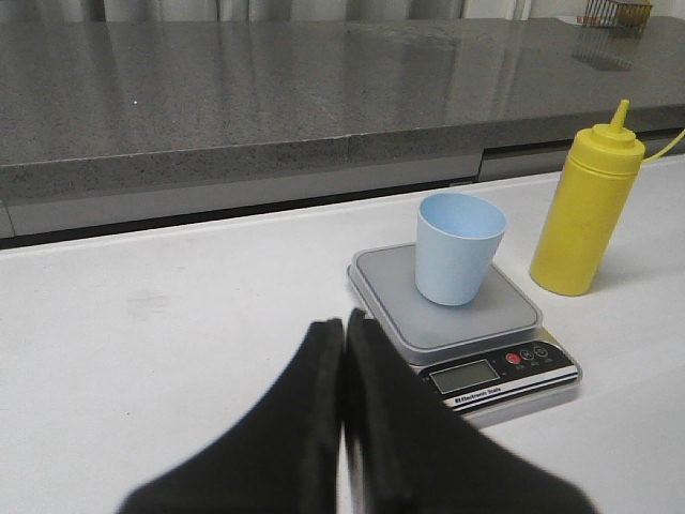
(1) Need the farther of the bottle near 585,209 and the point at 42,126 from the camera.
Solution: point at 42,126
(2) Need the farther of the point at 396,167 and the point at 440,300 from the camera.
Solution: point at 396,167
(3) Need the farther of the point at 203,208 and the cup near 457,250 from the camera.
Solution: point at 203,208
